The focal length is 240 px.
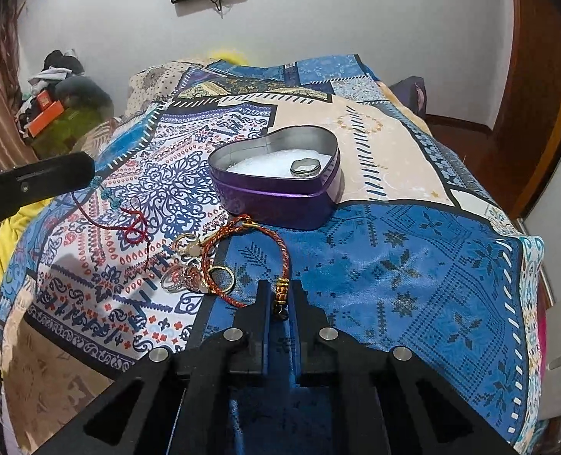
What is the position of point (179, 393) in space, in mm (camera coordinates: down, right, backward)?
(55, -33, -59)

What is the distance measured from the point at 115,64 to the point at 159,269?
174.8 cm

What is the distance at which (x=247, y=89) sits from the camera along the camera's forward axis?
1.031ft

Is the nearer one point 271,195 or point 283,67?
point 271,195

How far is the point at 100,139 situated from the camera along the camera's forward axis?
79.1cm

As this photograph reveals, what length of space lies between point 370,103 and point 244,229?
0.470 m

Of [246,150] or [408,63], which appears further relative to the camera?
[408,63]

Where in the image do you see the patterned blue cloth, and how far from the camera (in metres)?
[417,268], 0.105 metres

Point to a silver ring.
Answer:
(304, 168)

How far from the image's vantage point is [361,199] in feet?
0.507

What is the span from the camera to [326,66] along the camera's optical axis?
58.3cm

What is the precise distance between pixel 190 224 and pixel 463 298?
181 millimetres

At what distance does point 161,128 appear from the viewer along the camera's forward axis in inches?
11.17

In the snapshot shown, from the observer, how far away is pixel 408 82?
1.029 meters

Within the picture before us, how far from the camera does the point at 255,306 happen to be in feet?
0.315

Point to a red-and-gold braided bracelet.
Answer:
(244, 260)

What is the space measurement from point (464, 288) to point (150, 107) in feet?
2.044

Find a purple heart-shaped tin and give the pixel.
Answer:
[278, 202]

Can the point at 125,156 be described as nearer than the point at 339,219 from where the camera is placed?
No

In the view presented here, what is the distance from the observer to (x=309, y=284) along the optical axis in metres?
0.119

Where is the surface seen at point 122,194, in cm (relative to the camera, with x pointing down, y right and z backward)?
(-3.3, -15.9, -20.1)
